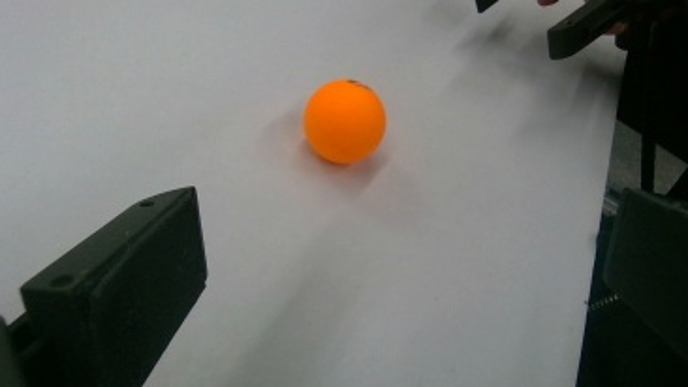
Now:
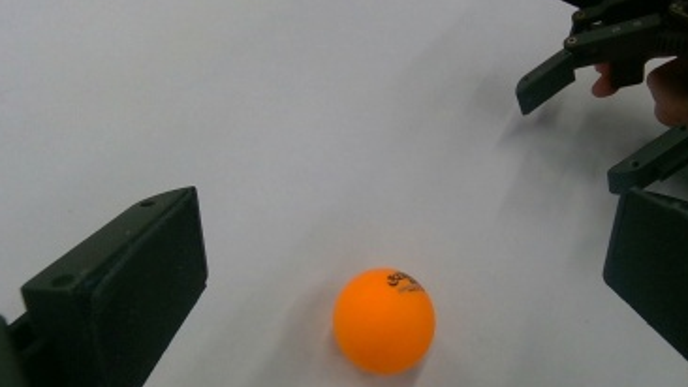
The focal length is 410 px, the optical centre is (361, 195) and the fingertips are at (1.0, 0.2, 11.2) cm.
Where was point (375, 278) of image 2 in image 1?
[337, 80]
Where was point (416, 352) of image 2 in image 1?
[372, 141]
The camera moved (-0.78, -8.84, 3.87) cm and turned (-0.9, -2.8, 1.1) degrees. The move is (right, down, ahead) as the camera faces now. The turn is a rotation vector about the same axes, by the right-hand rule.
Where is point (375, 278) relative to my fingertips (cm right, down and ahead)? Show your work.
In image 1: (337, 80)
Lens distortion: small
Corrected for the turn = (337, 80) rotated by (0.9, 2.8, -1.1) degrees = (355, 74)
Shift in y = 74 - 278 = -204 px
Pixels from centre = 74 - 195 = -121 px
Depth = (focal length * move down - pixels from centre * move ahead) / shift = (410 * (-8.84) - (-121) * 3.87) / (-204) = (-3624.4 - (-468.27)) / (-204) = -3156.13 / (-204) = 15.5 cm
Right of the camera = (x - centre x) * depth / focal length = (375 - 361) * 15.5 / 410 = 0.5 cm
Down from the camera = (y - centre y) * depth / focal length = (278 - 195) * 15.5 / 410 = 3.1 cm
From the fingertips = (right, down, depth) - fingertips = (0.5, 3.1, 15.5) - (1.0, 0.2, 11.2) = (-0.5, 2.9, 4.3) cm
Between the fingers? no
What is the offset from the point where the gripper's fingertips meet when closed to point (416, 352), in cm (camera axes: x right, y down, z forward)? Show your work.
In image 1: (372, 141)
Lens distortion: small
Corrected for the turn = (372, 141) rotated by (0.9, 2.8, -1.1) degrees = (391, 134)
Shift in y = 134 - 352 = -218 px
Pixels from centre = 134 - 195 = -61 px
Depth = (focal length * move down - pixels from centre * move ahead) / shift = (410 * (-8.84) - (-61) * 3.87) / (-218) = (-3624.4 - (-236.07)) / (-218) = -3388.33 / (-218) = 15.5 cm
Right of the camera = (x - centre x) * depth / focal length = (416 - 361) * 15.5 / 410 = 2.1 cm
Down from the camera = (y - centre y) * depth / focal length = (352 - 195) * 15.5 / 410 = 5.9 cm
From the fingertips = (right, down, depth) - fingertips = (2.1, 5.9, 15.5) - (1.0, 0.2, 11.2) = (1.1, 5.7, 4.3) cm
Between the fingers? no
